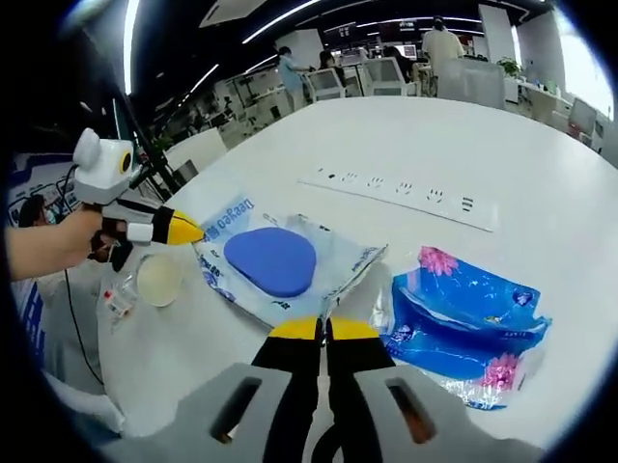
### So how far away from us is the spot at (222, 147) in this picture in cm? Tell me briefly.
The spot at (222, 147) has a depth from the camera of 183 cm.

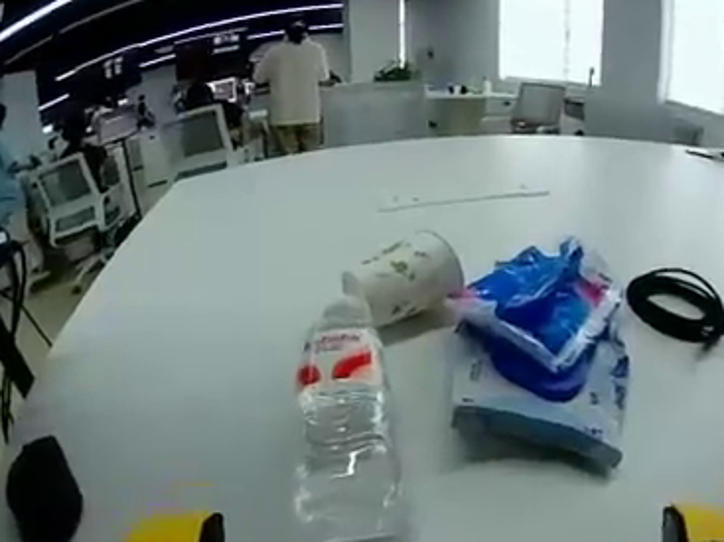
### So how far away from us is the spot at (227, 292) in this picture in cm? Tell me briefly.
The spot at (227, 292) has a depth from the camera of 44 cm.

